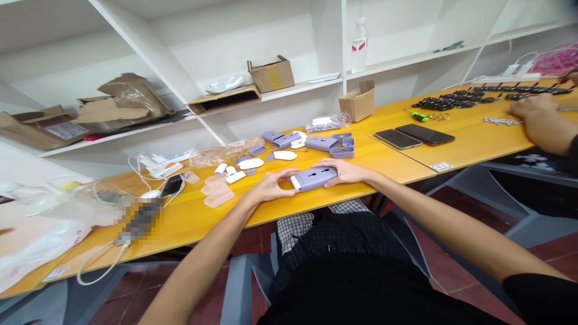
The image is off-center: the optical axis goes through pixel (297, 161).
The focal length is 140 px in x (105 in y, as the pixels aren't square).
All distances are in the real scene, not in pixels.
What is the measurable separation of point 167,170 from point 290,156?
0.58m

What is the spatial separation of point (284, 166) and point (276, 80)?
2.071ft

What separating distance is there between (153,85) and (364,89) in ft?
3.22

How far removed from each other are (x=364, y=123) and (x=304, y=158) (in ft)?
1.26

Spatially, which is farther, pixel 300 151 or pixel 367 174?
pixel 300 151

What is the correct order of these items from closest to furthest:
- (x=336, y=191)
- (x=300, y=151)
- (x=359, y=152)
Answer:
(x=336, y=191) < (x=359, y=152) < (x=300, y=151)

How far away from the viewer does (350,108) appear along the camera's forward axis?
0.65 meters

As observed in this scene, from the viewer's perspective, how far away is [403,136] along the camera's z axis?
20.13 inches

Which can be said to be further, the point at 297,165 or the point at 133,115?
the point at 133,115

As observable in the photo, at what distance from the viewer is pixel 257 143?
692mm

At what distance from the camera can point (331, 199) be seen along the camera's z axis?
1.211 feet

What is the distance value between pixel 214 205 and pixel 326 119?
0.64 m

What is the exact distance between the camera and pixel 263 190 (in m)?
0.36

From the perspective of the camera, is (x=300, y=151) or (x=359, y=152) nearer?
(x=359, y=152)

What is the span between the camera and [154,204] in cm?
46.7

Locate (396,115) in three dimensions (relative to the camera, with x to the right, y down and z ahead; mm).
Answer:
(472, -291, 689)

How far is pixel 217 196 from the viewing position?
0.43 metres

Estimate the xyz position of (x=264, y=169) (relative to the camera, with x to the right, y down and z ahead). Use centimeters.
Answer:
(-13.1, 4.7, 57.8)

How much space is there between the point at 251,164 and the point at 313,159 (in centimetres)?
24.0

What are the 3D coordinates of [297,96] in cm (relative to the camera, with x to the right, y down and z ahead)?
(0.4, -57.0, 95.6)

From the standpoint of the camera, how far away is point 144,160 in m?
0.70

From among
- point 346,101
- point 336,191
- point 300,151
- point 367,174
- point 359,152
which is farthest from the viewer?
point 346,101

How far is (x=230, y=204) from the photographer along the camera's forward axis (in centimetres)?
43.0
